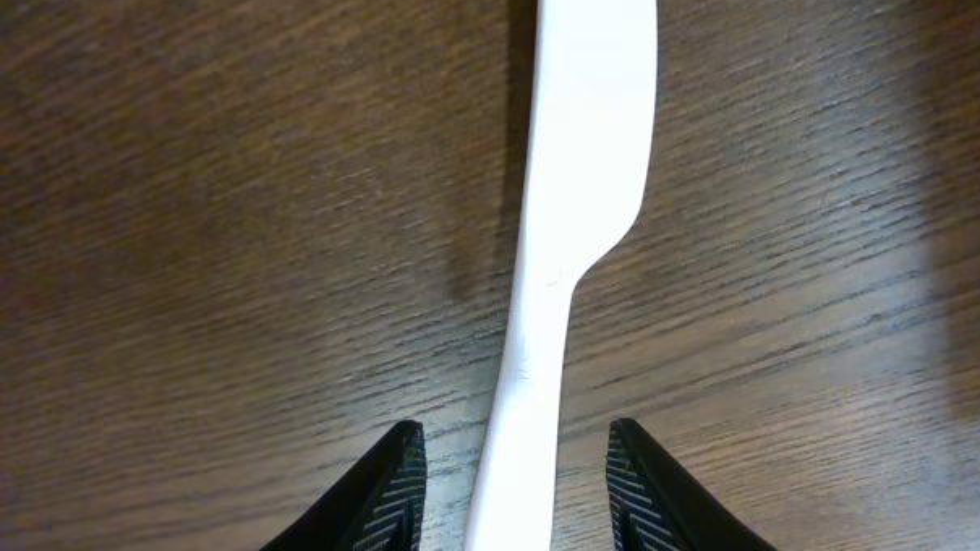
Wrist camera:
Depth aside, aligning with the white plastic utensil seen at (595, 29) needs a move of 1cm to the right and 7cm up.
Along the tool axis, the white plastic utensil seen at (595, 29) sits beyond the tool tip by 3cm.
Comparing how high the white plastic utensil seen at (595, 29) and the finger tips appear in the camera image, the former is higher.
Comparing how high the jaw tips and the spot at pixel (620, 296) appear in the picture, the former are lower.
